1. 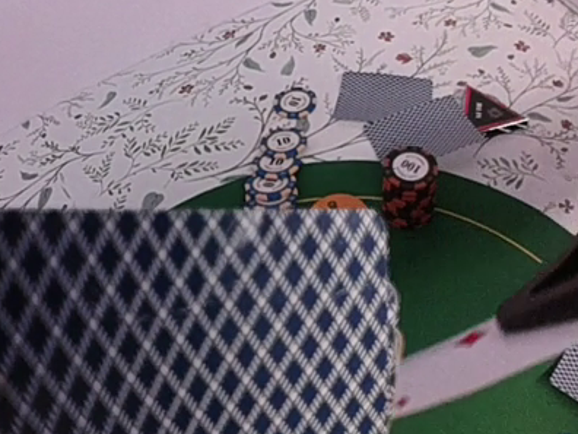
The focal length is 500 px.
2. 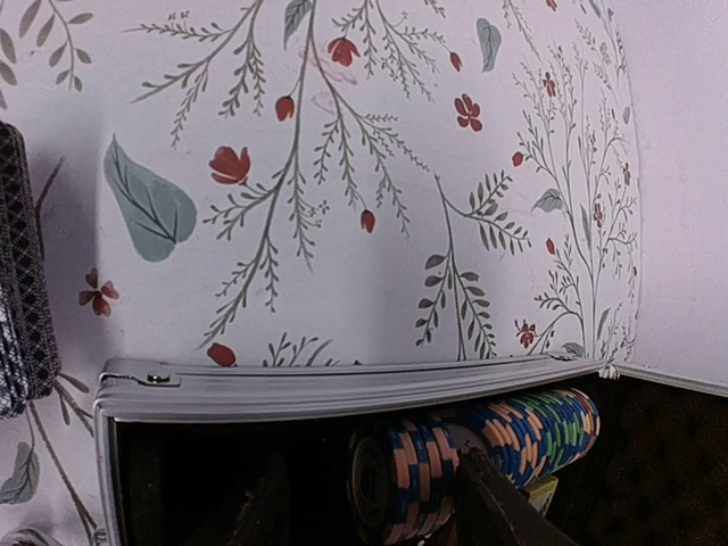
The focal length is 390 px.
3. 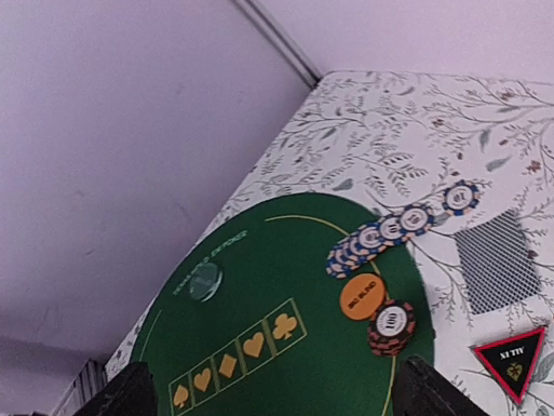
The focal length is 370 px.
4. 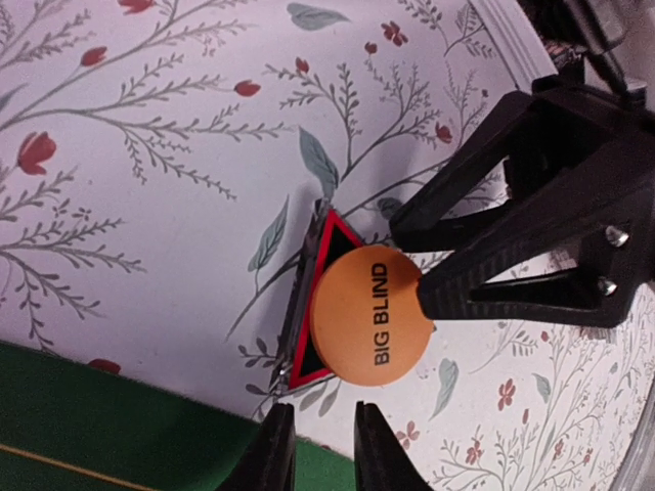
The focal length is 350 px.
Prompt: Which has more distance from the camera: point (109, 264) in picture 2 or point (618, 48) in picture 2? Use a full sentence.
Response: Out of point (618, 48) in picture 2 and point (109, 264) in picture 2, the one further from the camera is point (618, 48) in picture 2.

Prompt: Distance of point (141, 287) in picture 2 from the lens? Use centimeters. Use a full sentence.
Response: The estimated depth of point (141, 287) in picture 2 from the camera is 8.8 centimeters.

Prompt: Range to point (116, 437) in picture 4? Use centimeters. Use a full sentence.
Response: The depth at point (116, 437) in picture 4 is 8.3 centimeters.

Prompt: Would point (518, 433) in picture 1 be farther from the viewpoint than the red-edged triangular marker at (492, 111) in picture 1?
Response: no

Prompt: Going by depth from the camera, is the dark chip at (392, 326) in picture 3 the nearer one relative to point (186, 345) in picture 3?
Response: yes

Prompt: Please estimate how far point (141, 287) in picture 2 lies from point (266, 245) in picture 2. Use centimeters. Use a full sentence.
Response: From point (141, 287) in picture 2 to point (266, 245) in picture 2 it is 3.7 centimeters.

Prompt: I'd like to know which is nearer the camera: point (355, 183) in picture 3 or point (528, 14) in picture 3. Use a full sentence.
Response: Comparing point (355, 183) in picture 3 with point (528, 14) in picture 3, the nearer to the camera is point (528, 14) in picture 3.

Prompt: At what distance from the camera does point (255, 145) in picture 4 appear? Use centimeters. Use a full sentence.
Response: Relative to the camera, point (255, 145) in picture 4 sits at a depth of 11.9 centimeters.

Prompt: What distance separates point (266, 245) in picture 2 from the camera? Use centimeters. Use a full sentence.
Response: The depth of point (266, 245) in picture 2 is 10.7 centimeters.

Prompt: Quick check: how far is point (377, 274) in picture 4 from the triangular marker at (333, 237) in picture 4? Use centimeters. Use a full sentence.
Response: A straight line from point (377, 274) in picture 4 to the triangular marker at (333, 237) in picture 4 would be 1.9 centimeters long.

